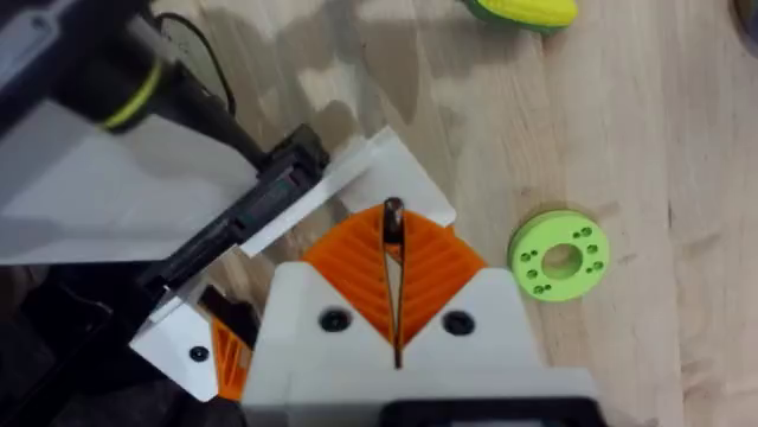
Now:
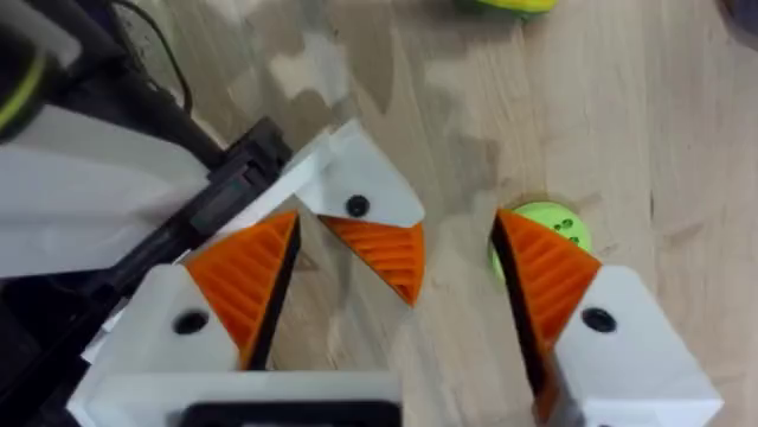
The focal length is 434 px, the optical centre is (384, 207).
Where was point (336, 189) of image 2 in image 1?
[374, 190]
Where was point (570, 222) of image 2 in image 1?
[589, 230]
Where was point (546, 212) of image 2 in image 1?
[565, 221]
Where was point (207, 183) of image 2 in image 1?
[256, 182]
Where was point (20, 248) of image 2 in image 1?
[102, 233]
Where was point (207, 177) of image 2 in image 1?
[257, 177]
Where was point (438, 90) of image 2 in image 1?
[461, 101]
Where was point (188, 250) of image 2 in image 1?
[235, 245]
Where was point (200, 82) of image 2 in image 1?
[234, 93]
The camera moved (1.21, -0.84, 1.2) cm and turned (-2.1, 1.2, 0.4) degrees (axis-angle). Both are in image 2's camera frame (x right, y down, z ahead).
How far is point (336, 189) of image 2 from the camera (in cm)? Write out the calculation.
In image 1: (374, 190)
Lens distortion: small
Corrected for the turn = (374, 190) rotated by (2.1, -1.2, -0.4) degrees = (365, 174)
Shift in x = 365 - 336 = 29 px
Pixels from centre = 365 - 384 = -19 px
Depth = (focal length × move right - pixels from centre × move ahead) / shift = (434 × 1.21 - (-19) × 1.2) / 29 = (525.14 - (-22.8)) / 29 = 547.94 / 29 = 18.9 cm
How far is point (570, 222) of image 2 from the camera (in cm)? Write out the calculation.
In image 1: (589, 230)
Lens distortion: small
Corrected for the turn = (589, 230) rotated by (2.1, -1.2, -0.4) degrees = (578, 213)
Shift in y = 213 - 222 = -9 px, too small to triangulate
Depth ≈ 38.1 cm
